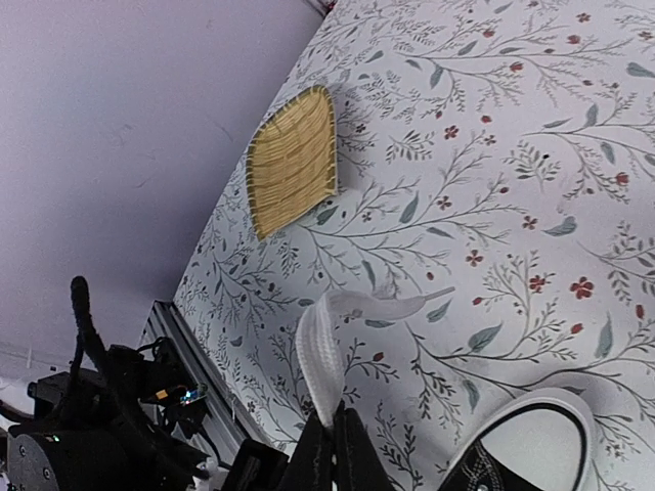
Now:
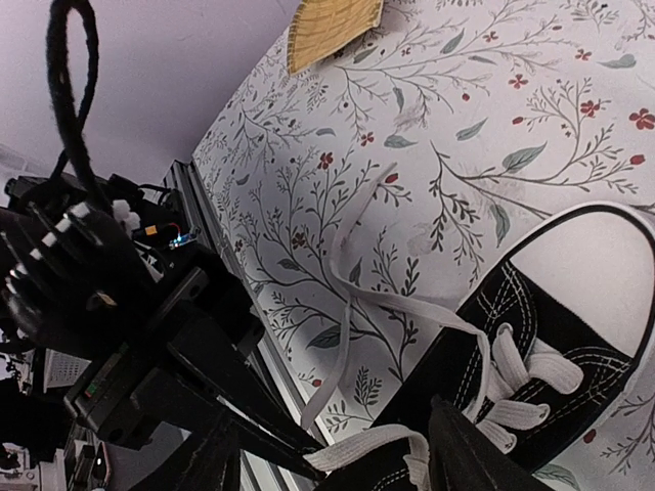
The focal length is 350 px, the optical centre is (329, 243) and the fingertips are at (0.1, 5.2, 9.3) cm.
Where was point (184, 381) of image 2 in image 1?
out of view
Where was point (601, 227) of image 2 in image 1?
[543, 421]
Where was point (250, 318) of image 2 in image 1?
out of view
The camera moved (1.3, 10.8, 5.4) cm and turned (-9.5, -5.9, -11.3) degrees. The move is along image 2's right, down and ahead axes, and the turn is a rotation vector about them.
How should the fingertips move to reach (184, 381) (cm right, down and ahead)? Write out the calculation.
In image 1: out of view, so can't triangulate
Estimated depth ≈ 11.6 cm
Right of the camera ≈ -5.4 cm
Down from the camera ≈ 5.1 cm
From the fingertips = (right, down, depth) - fingertips = (-5.4, 5.1, 11.6) - (0.1, 5.2, 9.3) = (-5.5, -0.1, 2.3) cm
Is that point where the fingertips would close? no
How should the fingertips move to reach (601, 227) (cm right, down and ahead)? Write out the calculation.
In image 1: (543, 421)
Lens distortion: too large to triangulate
Estimated depth ≈ 11.0 cm
Right of the camera ≈ 10.9 cm
Down from the camera ≈ -0.6 cm
From the fingertips = (right, down, depth) - fingertips = (10.9, -0.6, 11.0) - (0.1, 5.2, 9.3) = (10.8, -5.8, 1.7) cm
Is that point where the fingertips would close? no
